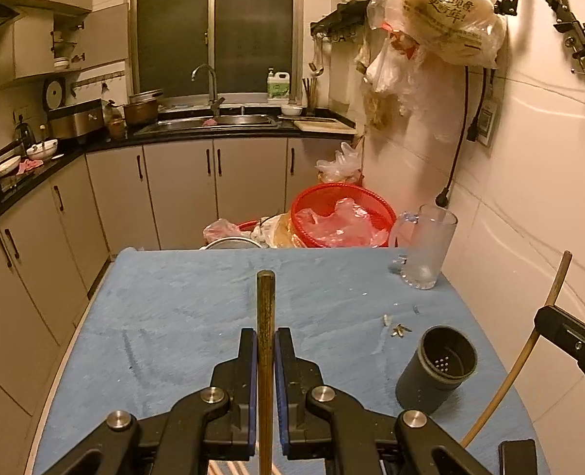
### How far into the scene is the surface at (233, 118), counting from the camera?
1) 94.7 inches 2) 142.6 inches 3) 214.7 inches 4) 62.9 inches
4) 62.9 inches

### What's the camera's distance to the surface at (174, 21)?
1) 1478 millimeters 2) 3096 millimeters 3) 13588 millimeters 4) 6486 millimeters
1) 1478 millimeters

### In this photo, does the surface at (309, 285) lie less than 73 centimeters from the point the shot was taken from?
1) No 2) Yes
2) Yes

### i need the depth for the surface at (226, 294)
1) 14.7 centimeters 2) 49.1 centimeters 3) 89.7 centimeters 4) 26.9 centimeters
2) 49.1 centimeters

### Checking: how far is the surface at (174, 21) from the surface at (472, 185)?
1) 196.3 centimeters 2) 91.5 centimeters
1) 196.3 centimeters

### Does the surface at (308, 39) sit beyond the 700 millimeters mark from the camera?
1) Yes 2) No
1) Yes

